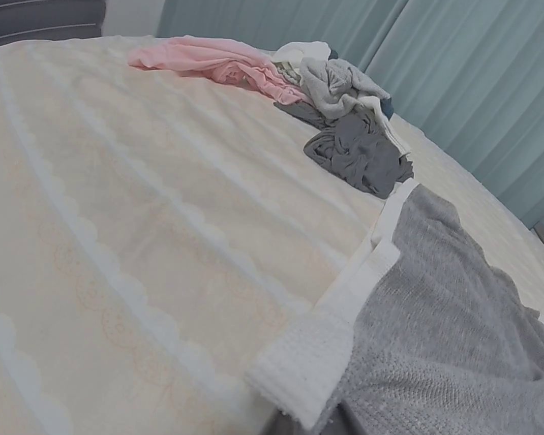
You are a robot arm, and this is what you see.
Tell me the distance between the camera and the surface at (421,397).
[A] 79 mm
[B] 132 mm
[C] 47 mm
[B]

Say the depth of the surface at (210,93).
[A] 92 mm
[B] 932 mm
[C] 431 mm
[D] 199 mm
[C]

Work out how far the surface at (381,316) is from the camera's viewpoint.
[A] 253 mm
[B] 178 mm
[B]

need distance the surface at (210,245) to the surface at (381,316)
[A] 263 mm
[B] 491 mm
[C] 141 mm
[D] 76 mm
[C]

